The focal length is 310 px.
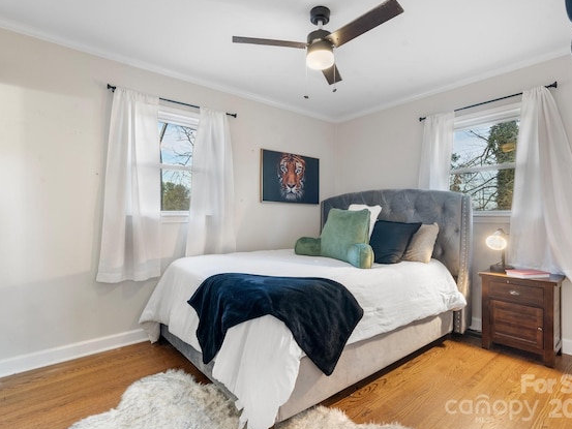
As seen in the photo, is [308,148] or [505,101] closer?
[505,101]

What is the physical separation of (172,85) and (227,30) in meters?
0.97

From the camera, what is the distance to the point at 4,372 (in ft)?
7.26

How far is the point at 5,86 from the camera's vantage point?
2.25m

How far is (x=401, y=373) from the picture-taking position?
83.7 inches

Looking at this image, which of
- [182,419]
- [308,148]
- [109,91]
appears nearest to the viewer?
[182,419]

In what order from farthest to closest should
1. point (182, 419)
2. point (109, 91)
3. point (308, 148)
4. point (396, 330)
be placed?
point (308, 148) > point (109, 91) > point (396, 330) > point (182, 419)

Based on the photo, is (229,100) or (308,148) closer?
(229,100)

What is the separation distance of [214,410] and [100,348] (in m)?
1.41

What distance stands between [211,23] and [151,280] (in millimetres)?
2166

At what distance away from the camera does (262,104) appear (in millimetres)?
3587

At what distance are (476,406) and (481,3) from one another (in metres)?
2.46

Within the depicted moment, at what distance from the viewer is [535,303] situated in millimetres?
2239

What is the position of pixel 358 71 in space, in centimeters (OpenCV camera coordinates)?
(69, -135, 288)

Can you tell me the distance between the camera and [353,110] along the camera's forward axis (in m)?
3.92

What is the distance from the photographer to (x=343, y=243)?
8.55ft

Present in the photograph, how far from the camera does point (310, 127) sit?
13.3 ft

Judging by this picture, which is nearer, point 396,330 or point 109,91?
point 396,330

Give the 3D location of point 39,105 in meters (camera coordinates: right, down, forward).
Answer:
(-1.83, -0.81, 2.36)

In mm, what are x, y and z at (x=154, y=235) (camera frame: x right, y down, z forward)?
(-1153, 182, 2755)

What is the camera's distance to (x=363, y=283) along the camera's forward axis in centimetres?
194

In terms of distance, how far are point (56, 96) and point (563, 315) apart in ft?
14.3

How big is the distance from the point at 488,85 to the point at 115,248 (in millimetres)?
3659
